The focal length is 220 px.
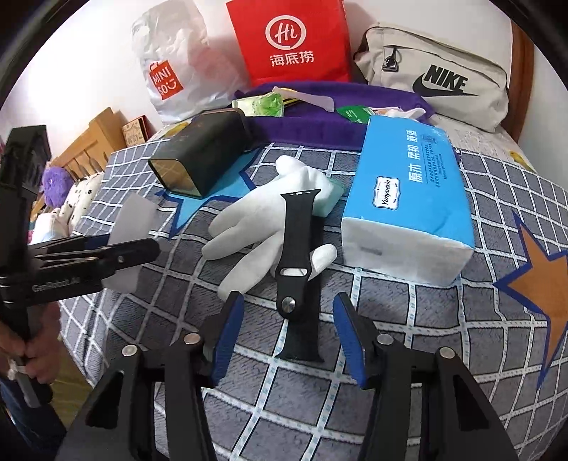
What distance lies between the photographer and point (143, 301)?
0.564 ft

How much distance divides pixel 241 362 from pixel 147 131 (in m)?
0.954

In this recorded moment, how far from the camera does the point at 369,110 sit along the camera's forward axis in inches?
11.43

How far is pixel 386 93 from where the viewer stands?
12.16 inches

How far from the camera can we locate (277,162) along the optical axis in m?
0.214

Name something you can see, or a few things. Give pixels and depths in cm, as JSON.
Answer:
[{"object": "white glove", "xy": [259, 223], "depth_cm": 16.7}, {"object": "blue tissue pack", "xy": [408, 199], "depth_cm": 11.6}]

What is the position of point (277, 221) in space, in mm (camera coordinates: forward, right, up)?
(165, -8, 15)

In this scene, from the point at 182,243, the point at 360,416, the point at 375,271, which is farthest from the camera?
the point at 182,243

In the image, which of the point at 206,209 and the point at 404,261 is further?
the point at 206,209

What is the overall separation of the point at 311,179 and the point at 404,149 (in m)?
0.081

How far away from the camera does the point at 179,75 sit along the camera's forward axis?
32.4 cm

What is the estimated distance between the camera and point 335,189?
180 millimetres

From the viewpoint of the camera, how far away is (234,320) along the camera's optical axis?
98 millimetres

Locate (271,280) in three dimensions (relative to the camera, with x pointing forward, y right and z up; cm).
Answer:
(16.3, -1.3, -3.0)

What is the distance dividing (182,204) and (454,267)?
281 millimetres

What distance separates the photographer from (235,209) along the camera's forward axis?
18.1cm

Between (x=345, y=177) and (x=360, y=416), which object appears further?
(x=345, y=177)

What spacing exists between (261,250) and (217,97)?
1.429 feet
